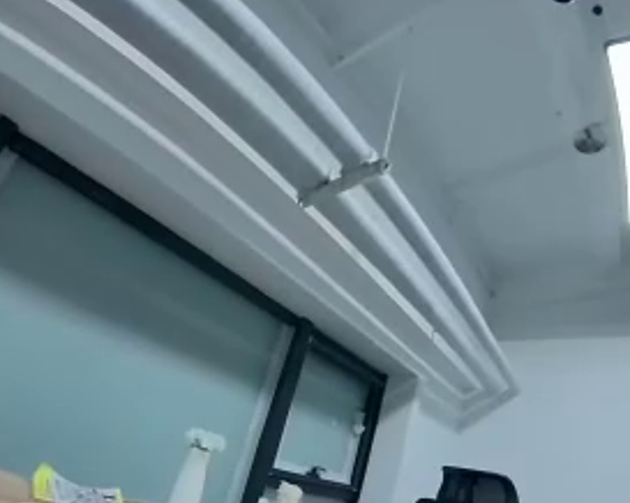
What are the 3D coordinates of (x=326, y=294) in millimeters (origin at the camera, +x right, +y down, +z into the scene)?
(58, 210, 1726)

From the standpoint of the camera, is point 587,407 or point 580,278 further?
point 580,278

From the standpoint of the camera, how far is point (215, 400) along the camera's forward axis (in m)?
1.479

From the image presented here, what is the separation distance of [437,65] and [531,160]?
3.156ft

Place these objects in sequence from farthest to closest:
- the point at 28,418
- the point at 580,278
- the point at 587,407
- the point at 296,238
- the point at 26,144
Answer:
the point at 580,278
the point at 587,407
the point at 296,238
the point at 26,144
the point at 28,418

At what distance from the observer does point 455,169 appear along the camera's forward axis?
259.7cm

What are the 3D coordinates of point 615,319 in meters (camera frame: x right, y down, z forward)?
(2.568, 0.431, 2.421)

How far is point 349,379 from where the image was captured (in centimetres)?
219.0

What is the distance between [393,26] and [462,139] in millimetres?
963

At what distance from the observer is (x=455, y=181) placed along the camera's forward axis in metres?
2.680

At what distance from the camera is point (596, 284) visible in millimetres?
2711

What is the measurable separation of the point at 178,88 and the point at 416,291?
139.2 centimetres

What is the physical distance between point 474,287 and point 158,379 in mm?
2749

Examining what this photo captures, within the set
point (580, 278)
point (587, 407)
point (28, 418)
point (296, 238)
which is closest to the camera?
point (28, 418)

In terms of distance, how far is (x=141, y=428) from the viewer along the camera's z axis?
3.926 feet

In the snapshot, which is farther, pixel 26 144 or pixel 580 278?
pixel 580 278

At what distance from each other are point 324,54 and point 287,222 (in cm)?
111.6

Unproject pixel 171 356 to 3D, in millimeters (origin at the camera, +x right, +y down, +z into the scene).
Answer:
(-625, 434, 1388)

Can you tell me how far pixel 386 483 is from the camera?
72.23 inches

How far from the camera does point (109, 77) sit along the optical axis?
1.126 metres

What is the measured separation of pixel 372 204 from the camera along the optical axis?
1524 millimetres

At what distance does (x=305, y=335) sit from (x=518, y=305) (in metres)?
2.361

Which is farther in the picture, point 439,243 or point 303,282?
point 439,243
